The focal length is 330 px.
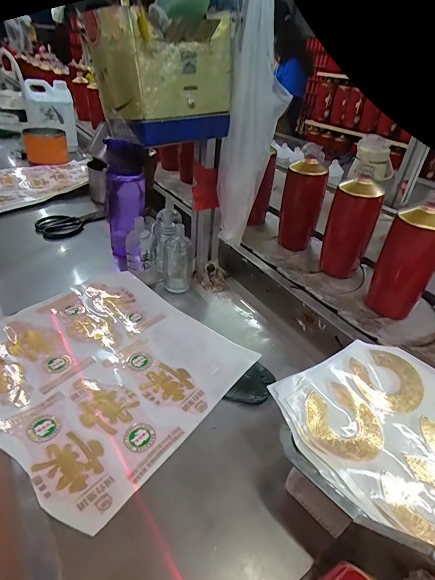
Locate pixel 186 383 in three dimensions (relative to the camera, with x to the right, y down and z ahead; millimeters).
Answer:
(-42, 125, 444)

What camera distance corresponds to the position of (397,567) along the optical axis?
21.9cm

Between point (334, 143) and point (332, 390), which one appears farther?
point (334, 143)

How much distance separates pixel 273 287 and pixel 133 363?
285 mm

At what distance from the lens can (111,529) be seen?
30.0cm

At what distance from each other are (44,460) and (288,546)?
25.4 centimetres

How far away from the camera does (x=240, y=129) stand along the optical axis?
0.412 meters

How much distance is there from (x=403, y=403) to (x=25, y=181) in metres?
0.975

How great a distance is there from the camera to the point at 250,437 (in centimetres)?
38.5

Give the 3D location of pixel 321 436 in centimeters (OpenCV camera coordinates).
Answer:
(10.3, 14.5, 33.1)

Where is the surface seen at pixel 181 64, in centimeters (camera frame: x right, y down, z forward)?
(-4.2, -26.5, 39.0)

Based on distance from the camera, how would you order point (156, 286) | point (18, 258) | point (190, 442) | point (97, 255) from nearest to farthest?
point (190, 442), point (156, 286), point (18, 258), point (97, 255)

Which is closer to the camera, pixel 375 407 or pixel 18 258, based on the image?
pixel 375 407

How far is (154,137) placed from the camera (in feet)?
1.377

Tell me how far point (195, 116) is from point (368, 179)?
317mm

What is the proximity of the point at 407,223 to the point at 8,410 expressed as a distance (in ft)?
1.906

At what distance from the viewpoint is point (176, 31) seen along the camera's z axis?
1.189 ft

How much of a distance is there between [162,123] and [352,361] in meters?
0.376

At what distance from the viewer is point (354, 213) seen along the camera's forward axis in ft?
1.889

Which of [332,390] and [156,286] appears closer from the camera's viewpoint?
[332,390]

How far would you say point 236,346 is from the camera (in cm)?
50.6

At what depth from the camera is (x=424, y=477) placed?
32.0cm

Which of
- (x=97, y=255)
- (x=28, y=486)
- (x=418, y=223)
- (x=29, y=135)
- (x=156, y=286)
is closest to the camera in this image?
(x=28, y=486)
